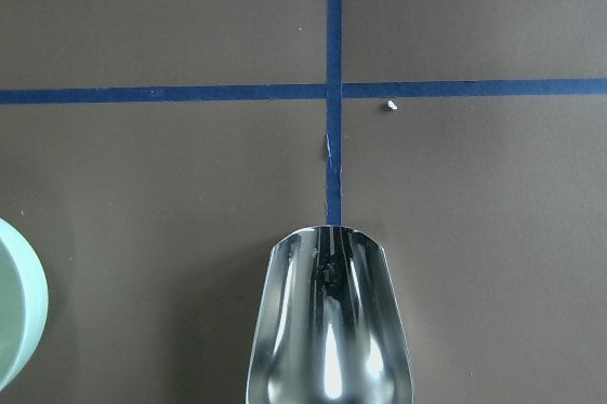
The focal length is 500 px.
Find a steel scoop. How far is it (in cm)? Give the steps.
Pixel: (329, 386)
Edges: (253, 342), (405, 342)
Apparent size = 405 - 253 = 152 px
True size: about 9.1 cm
Depth = focal length * true size / apparent size = 500 * 9.1 / 152 = 29.9 cm
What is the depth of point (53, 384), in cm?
34.3
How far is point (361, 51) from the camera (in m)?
0.329
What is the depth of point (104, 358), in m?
0.340
